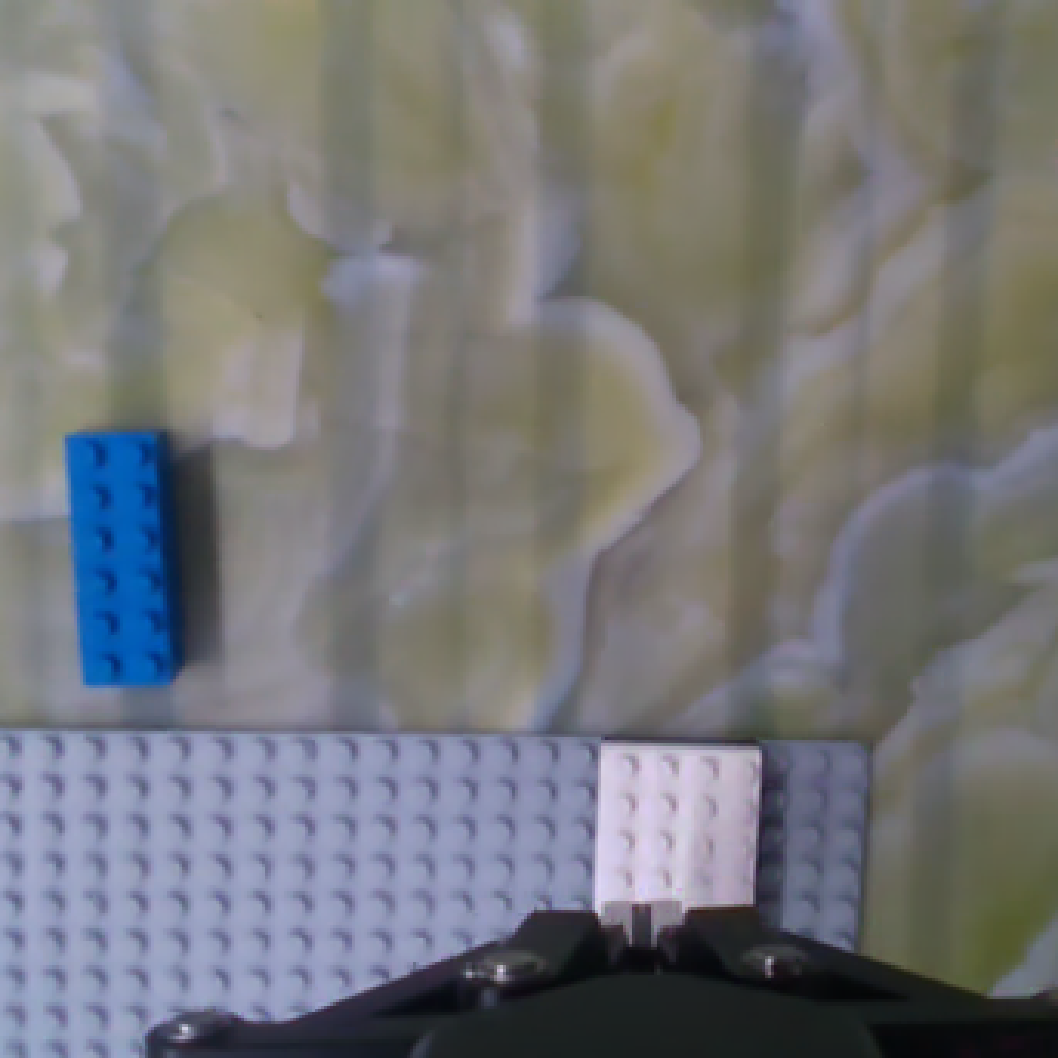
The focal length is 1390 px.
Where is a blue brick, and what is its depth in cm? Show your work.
Location: (124, 556)
Edges: (118, 434), (133, 686)
Apparent size = √((133 - 118)² + (686 - 434)²) = 252 px
Physical size ≈ 4.7 cm
Depth = focal length × physical size / apparent size = 1390 × 4.7 / 252 = 25.9 cm
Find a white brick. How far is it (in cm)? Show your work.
Location: (680, 825)
Edges: (600, 823), (757, 827)
Apparent size = √((757 - 600)² + (827 - 823)²) = 157 px
Physical size ≈ 3.2 cm
Depth = focal length × physical size / apparent size = 1390 × 3.2 / 157 = 28.3 cm
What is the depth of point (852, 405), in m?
0.277
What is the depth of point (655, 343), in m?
0.271
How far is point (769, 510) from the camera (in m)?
0.279
